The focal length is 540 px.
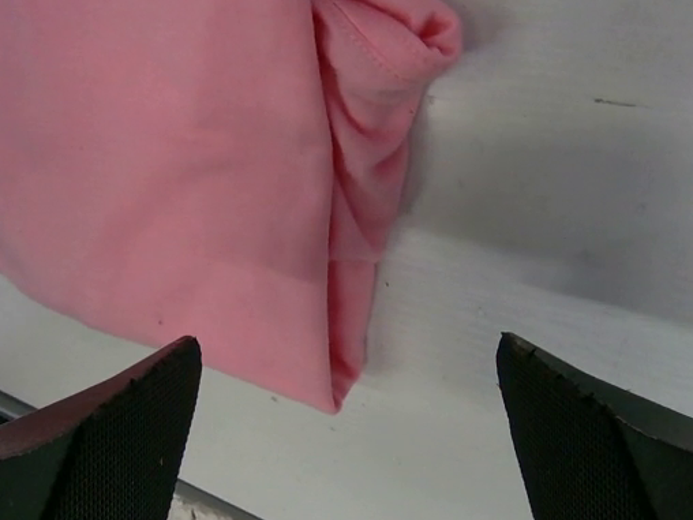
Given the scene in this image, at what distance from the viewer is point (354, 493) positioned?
26.9 cm

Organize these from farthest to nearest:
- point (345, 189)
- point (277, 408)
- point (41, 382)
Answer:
point (41, 382) → point (277, 408) → point (345, 189)

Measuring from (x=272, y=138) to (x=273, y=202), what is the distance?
0.02m

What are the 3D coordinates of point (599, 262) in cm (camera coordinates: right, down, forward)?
(7.4, 0.1, 15.5)

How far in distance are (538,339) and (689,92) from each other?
86 millimetres

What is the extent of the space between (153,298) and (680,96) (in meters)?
0.18

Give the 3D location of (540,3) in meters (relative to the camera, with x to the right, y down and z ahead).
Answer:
(0.047, -0.063, 0.130)

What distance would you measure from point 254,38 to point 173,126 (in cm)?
4.4

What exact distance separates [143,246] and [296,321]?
6.6 cm

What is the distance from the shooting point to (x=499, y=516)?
8.96 inches

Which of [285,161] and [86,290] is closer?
[285,161]

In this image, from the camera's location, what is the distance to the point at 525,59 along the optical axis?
0.14m

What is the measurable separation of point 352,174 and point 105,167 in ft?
0.31

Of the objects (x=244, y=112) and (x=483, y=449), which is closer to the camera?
(x=244, y=112)

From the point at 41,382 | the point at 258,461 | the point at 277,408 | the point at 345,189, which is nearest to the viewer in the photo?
the point at 345,189

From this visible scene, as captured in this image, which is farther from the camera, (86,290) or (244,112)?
(86,290)

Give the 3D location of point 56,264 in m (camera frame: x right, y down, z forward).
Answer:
(-0.123, 0.002, 0.227)

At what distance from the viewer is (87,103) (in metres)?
0.18

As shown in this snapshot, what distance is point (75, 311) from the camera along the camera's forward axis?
9.37 inches

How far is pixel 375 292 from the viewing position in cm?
19.9

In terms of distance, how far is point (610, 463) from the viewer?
0.08 m

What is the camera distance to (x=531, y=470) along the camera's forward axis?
0.12 m

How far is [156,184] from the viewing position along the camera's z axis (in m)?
0.18
